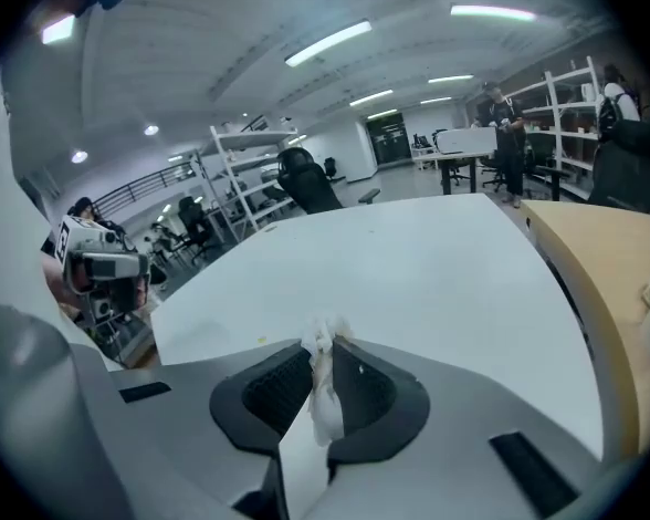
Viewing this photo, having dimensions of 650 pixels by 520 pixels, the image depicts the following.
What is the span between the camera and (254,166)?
251.4 cm

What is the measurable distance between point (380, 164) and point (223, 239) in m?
5.95

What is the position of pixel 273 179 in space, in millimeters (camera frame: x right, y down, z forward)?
(-904, -1415, 2697)

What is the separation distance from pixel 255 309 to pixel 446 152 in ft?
7.49

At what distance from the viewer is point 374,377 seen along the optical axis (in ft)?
0.22

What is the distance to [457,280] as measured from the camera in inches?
6.15

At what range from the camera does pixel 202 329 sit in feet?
0.76

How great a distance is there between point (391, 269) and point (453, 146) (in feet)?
6.94

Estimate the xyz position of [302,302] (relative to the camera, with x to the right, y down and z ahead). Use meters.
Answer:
(-0.030, 0.058, 0.220)

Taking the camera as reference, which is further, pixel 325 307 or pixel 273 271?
pixel 273 271

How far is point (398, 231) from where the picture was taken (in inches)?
11.56

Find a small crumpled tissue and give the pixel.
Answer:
[323, 387]

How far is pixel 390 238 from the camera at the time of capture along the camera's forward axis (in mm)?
282

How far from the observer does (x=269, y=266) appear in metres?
0.36

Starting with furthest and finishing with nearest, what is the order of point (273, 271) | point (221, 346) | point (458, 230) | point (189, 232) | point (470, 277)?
point (189, 232)
point (273, 271)
point (458, 230)
point (221, 346)
point (470, 277)

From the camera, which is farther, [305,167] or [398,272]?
[305,167]

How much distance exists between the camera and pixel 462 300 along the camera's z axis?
135 millimetres

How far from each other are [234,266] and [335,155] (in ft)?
19.79
